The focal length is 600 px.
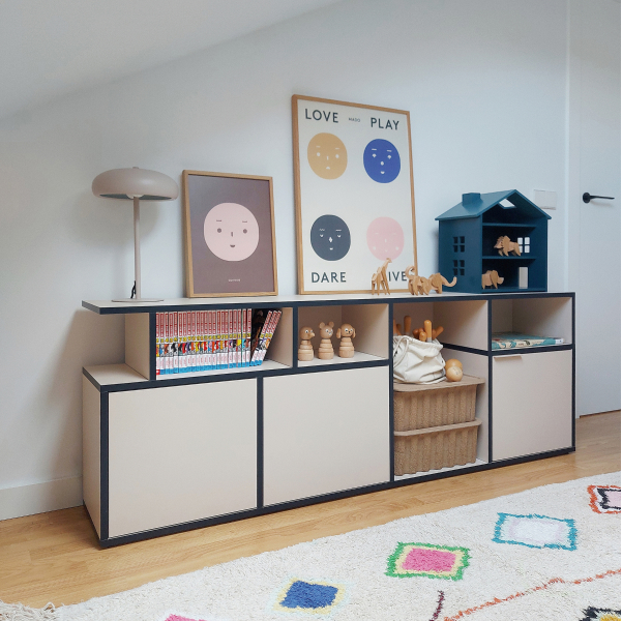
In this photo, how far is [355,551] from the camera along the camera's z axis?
1.81 meters

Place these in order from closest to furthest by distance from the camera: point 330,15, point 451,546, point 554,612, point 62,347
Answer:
point 554,612 < point 451,546 < point 62,347 < point 330,15

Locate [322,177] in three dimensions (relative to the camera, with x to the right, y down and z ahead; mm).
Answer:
(50, -584, 2613)

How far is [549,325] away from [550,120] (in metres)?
1.19

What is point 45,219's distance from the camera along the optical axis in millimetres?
2135

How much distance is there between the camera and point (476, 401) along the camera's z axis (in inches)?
105

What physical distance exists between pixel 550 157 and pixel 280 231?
1.71 metres

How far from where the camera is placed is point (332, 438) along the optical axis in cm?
223

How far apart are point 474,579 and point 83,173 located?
188 cm

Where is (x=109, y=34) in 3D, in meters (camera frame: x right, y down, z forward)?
(-0.54, -0.74, 1.60)

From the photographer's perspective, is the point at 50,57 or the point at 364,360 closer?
the point at 50,57

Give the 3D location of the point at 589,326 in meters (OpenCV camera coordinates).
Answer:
(1.61, 0.09, 3.44)

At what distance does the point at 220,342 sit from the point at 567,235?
7.28 feet

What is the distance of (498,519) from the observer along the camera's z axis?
2037 mm

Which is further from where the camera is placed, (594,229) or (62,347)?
(594,229)

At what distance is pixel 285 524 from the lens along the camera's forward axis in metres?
2.04

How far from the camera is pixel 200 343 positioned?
6.71 ft

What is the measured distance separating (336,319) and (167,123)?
3.52 ft

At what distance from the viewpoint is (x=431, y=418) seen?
2502 mm

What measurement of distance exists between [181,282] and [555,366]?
5.69 ft

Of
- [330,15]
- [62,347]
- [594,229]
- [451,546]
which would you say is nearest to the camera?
[451,546]

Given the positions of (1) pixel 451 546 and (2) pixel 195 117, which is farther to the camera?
(2) pixel 195 117

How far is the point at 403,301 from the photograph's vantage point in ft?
7.86
